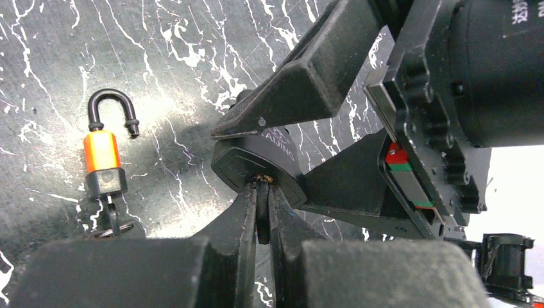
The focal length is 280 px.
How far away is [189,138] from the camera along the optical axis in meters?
0.254

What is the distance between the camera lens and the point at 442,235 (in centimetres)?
12.4

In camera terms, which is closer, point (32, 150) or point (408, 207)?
point (408, 207)

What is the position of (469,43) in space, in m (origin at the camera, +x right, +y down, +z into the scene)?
(0.063, -0.035, 0.085)

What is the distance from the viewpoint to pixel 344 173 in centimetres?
15.3

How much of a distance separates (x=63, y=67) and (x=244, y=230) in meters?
0.210

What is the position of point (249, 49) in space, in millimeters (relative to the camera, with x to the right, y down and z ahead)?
(-19, -116, 299)

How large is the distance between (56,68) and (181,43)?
0.334 ft

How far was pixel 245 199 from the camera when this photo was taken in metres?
0.117

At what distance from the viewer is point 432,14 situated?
8.3cm

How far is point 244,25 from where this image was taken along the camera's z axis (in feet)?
0.980

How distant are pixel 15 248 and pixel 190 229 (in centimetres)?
11.8

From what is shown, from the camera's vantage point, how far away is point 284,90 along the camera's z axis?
0.090m

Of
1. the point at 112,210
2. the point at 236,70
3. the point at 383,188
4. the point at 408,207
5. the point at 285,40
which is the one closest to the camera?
the point at 408,207

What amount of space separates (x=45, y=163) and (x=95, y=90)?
65 millimetres

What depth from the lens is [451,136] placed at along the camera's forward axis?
0.288 ft

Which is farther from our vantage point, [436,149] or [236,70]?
[236,70]

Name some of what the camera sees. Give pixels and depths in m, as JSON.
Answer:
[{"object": "KAIJING padlock", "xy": [256, 161], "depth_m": 0.136}, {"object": "key", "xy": [262, 219], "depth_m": 0.114}]
